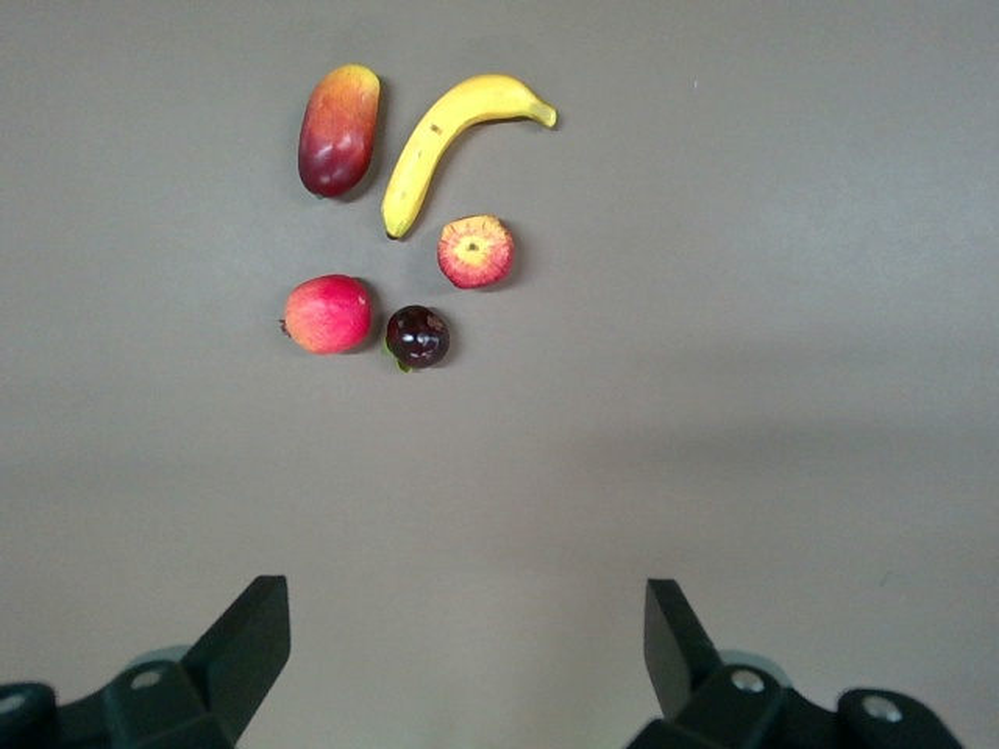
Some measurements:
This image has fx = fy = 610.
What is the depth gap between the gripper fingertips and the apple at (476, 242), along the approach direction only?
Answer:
38.2 centimeters
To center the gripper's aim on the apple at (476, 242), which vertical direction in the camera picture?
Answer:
up
